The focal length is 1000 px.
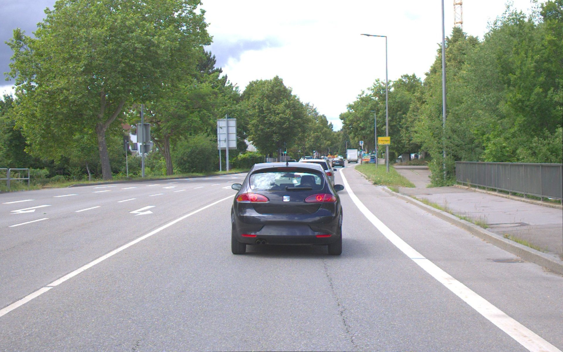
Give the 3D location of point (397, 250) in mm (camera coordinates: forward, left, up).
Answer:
(16666, -1949, -1287)

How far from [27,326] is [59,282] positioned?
10.6 feet

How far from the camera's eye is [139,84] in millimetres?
65097

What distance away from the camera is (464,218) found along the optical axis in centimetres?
2233

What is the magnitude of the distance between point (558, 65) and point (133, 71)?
1323 inches

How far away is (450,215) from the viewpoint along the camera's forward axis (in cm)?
2414

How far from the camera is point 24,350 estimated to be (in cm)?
785

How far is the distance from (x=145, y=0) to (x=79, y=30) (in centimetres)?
548

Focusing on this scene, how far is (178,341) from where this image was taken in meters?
8.28

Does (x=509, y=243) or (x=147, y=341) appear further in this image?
(x=509, y=243)

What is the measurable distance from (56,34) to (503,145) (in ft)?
125

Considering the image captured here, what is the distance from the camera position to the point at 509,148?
38035 millimetres

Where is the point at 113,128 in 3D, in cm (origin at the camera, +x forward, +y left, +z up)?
(6727, 1116, 294)

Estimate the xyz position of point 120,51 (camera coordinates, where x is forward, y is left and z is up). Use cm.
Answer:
(6314, 996, 754)

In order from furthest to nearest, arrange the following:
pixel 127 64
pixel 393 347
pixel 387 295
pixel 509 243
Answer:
pixel 127 64
pixel 509 243
pixel 387 295
pixel 393 347

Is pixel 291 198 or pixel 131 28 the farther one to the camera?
pixel 131 28

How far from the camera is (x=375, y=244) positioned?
58.5 ft

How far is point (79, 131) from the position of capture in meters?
68.4

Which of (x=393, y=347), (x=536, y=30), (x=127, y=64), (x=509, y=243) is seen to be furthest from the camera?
(x=127, y=64)

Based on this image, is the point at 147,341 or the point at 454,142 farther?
the point at 454,142

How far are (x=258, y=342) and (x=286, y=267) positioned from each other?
18.3 feet

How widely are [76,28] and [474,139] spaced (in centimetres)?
2977

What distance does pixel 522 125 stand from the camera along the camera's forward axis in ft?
128
